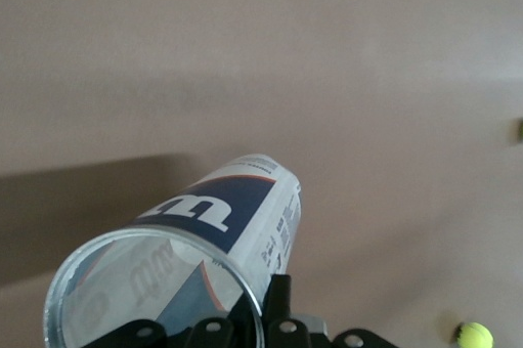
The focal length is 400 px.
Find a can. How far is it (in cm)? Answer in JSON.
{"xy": [210, 246], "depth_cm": 13.1}
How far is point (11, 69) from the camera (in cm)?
26.2
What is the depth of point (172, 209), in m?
0.151
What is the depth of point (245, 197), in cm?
17.9
